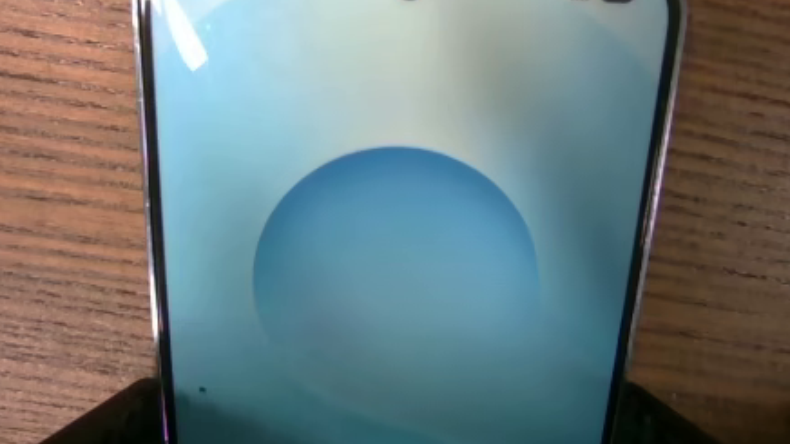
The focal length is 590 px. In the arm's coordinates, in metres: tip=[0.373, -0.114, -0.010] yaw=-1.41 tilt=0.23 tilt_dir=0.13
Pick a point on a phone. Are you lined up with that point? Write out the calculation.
Phone: pixel (399, 223)
Spot straight below the gripper: (385, 414)
Gap right in the picture ≈ 0.001 m
Gap up in the picture ≈ 0.033 m
Picture right, in the arm's axes = (cos(yaw), sin(yaw)) = (cos(-1.41), sin(-1.41)) = (0.160, -0.987)
Picture up, in the arm's axes = (-sin(yaw), cos(yaw)) = (0.987, 0.160)
Move = gap right * picture right + gap up * picture up = 0.001 * (0.160, -0.987) + 0.033 * (0.987, 0.160) = (0.033, 0.004) m
Goal = tip + move = (0.373, -0.114) + (0.033, 0.004) = (0.406, -0.110) m
Distance to move = sqrt(0.033^2 + 0.004^2) = 0.033 m
Lined up (within 0.02 m)? 0.033 >= 0.02, so no
